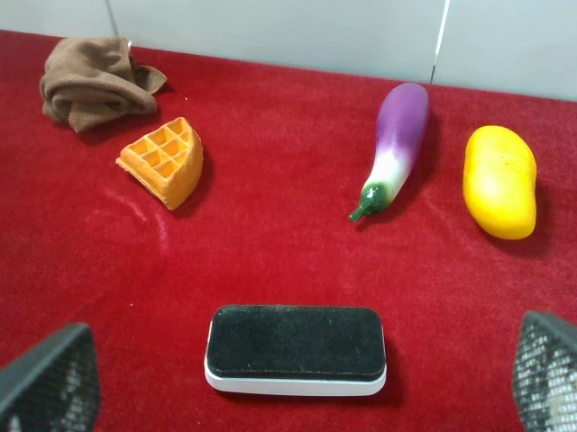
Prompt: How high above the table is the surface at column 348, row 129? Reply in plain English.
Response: Measured up from the table, the surface at column 348, row 129 is at 0.0 centimeters.

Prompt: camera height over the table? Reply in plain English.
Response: The lens's height over the table is 38.2 centimeters.

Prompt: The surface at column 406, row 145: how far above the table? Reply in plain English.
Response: Relative to the table, the height of the surface at column 406, row 145 is 3.9 centimeters.

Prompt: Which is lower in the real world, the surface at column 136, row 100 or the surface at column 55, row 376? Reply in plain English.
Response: The one that's lower is the surface at column 136, row 100.

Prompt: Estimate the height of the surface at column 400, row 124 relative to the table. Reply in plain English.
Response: The surface at column 400, row 124 is 4.5 centimeters above the table.

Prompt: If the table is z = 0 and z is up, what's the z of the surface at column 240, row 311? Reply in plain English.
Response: Relative to the table, the height of the surface at column 240, row 311 is 3.2 centimeters.

